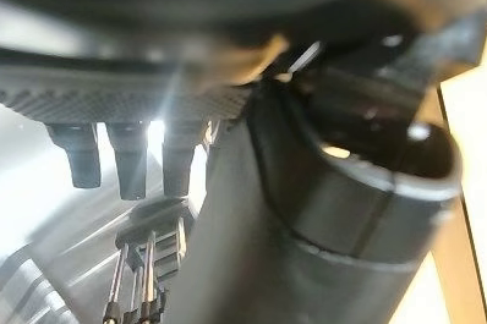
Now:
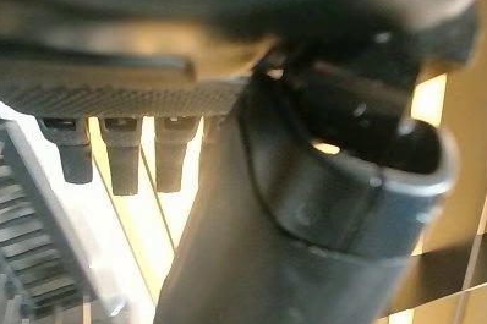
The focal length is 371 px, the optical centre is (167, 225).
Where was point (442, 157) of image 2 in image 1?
on the gripper
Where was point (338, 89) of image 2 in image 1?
on the gripper
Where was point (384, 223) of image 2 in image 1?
on the gripper
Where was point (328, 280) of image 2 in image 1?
on the gripper
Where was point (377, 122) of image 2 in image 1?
on the gripper
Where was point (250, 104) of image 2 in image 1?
on the gripper
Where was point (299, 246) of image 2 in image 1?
on the gripper
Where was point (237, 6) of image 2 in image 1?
on the gripper
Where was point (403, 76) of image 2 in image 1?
on the gripper
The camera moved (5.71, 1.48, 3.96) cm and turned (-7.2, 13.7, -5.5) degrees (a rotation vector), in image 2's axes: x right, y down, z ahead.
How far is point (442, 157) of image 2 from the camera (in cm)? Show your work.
Match in image 1: it moves with the camera, so can't triangulate
Depth ~ 5.0 cm
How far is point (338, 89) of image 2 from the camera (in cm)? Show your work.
Match in image 1: it moves with the camera, so can't triangulate
Depth ~ 5.1 cm
